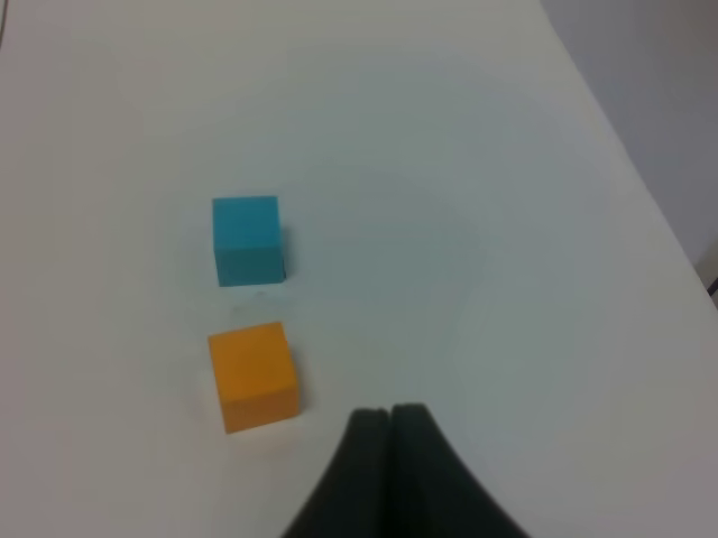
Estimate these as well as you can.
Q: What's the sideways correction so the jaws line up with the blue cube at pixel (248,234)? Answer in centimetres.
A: 6.2 cm to the left
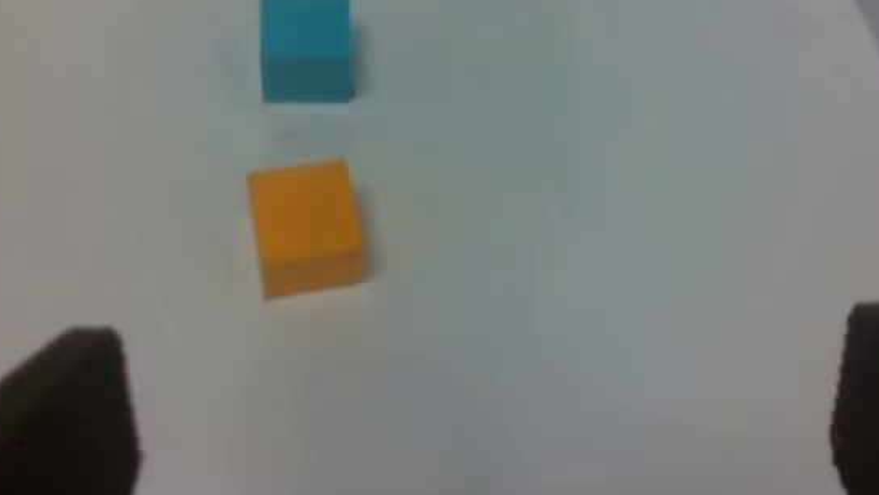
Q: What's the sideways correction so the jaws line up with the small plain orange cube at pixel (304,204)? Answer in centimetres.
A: 4.9 cm to the left
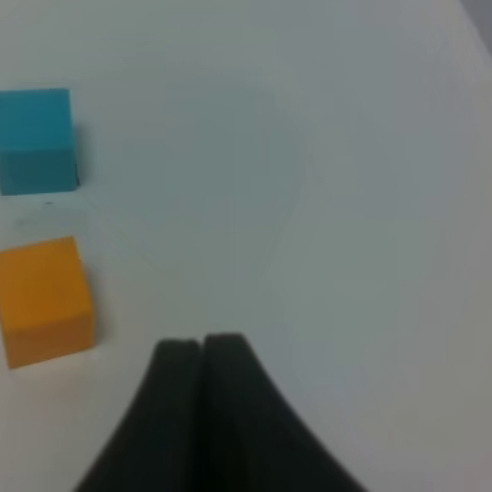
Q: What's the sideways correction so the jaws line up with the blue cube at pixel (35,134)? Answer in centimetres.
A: 6.2 cm to the left
